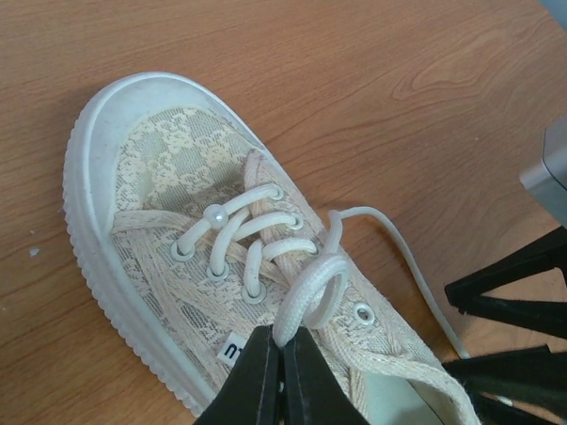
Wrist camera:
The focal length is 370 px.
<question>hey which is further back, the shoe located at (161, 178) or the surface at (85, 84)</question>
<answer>the surface at (85, 84)</answer>
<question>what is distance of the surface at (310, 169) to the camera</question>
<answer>roughly 0.236m</answer>
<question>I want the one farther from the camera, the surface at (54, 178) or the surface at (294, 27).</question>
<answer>the surface at (294, 27)</answer>
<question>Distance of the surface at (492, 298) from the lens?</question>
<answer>roughly 0.210m</answer>
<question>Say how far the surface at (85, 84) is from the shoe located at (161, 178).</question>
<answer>roughly 0.094m</answer>
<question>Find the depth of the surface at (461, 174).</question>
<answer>roughly 0.284m</answer>
